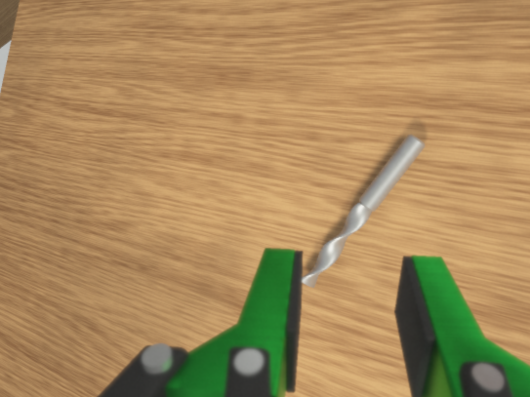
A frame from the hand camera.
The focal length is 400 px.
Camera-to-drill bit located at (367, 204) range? Roughly 19.8 cm from the viewpoint.
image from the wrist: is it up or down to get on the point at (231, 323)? Needs to go down.
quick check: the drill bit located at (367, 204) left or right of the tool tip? The answer is right.
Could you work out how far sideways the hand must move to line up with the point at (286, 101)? Roughly 2.9 cm left for the point at (286, 101).
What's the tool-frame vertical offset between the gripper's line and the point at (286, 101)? I'd say 0.2 cm up.
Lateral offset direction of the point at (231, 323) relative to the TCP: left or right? Left, that's it.
